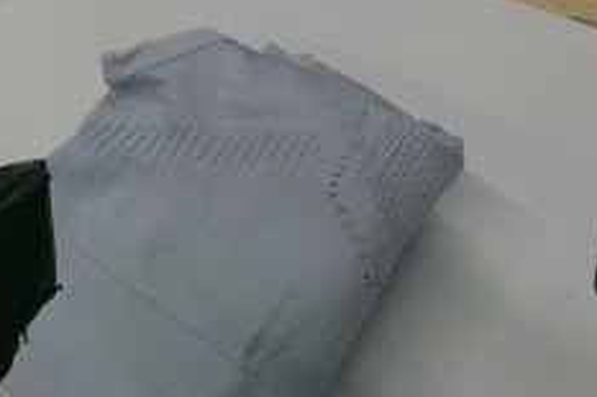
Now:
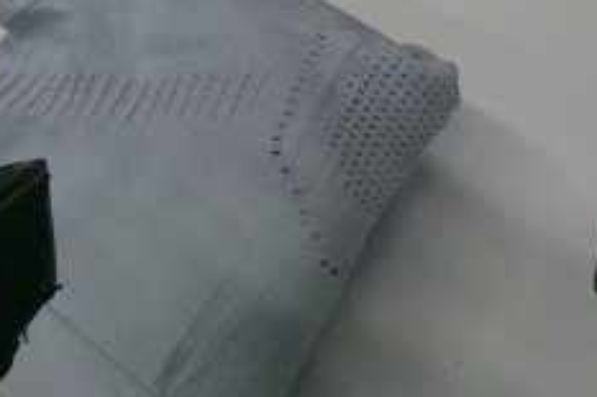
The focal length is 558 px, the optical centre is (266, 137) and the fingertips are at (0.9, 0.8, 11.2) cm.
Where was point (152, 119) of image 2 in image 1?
[231, 165]
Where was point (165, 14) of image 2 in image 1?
[243, 86]
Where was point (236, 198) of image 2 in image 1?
[301, 227]
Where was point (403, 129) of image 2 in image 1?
[423, 184]
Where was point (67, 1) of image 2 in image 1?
[168, 71]
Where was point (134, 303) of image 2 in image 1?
[222, 300]
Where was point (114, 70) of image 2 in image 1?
[201, 126]
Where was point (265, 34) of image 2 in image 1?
[323, 107]
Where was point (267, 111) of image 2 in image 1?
[326, 164]
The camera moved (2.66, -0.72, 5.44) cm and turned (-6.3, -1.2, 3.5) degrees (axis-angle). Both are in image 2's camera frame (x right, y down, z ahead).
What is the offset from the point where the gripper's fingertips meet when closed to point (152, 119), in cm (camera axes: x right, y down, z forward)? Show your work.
In image 1: (231, 165)
Lens distortion: small
With the camera's turn undone = (231, 165) rotated by (6.3, 1.2, -3.5) degrees = (243, 105)
Parallax in x = 243 - 152 = 91 px
Pixels from centre = 243 - 266 = -23 px
Depth = (focal length * move right - pixels from centre * move ahead) / parallax = (558 * 2.66 - (-23) * 5.44) / 91 = (1484.28 - (-125.12)) / 91 = 1609.4 / 91 = 17.7 cm
Right of the camera = (x - centre x) * depth / focal length = (152 - 266) * 17.7 / 558 = -3.6 cm
Down from the camera = (y - centre y) * depth / focal length = (119 - 137) * 17.7 / 558 = -0.6 cm
From the fingertips = (right, down, depth) - fingertips = (-3.6, -0.6, 17.7) - (0.9, 0.8, 11.2) = (-4.5, -1.4, 6.5) cm
Between the fingers? no
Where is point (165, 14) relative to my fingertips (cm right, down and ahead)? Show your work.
In image 1: (243, 86)
Lens distortion: small
With the camera's turn undone = (243, 86) rotated by (6.3, 1.2, -3.5) degrees = (249, 25)
Parallax in x = 249 - 165 = 84 px
Pixels from centre = 249 - 266 = -17 px
Depth = (focal length * move right - pixels from centre * move ahead) / parallax = (558 * 2.66 - (-17) * 5.44) / 84 = (1484.28 - (-92.48)) / 84 = 1576.76 / 84 = 18.8 cm
Right of the camera = (x - centre x) * depth / focal length = (165 - 266) * 18.8 / 558 = -3.4 cm
Down from the camera = (y - centre y) * depth / focal length = (14 - 137) * 18.8 / 558 = -4.1 cm
From the fingertips = (right, down, depth) - fingertips = (-3.4, -4.1, 18.8) - (0.9, 0.8, 11.2) = (-4.3, -4.9, 7.6) cm
Between the fingers? no
